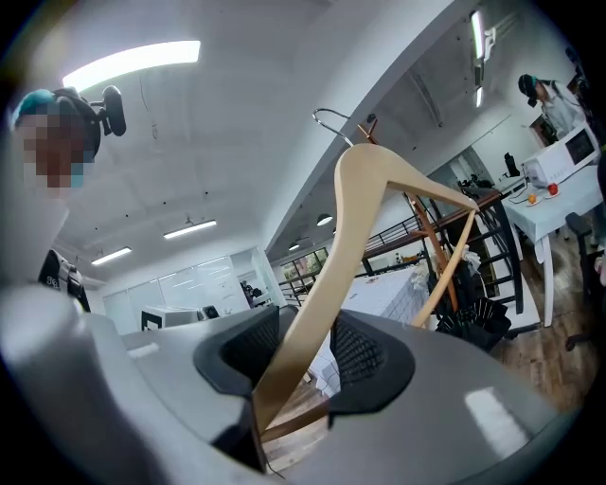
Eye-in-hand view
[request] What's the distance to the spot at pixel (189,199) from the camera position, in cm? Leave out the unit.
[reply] 294.3
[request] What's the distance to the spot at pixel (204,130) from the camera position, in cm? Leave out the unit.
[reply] 175.9
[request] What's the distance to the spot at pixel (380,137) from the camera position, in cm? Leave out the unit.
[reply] 296.5
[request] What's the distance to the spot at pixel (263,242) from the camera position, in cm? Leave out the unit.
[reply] 451.2
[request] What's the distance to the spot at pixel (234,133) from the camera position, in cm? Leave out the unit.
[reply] 209.9
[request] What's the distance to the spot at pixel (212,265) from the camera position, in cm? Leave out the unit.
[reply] 369.2
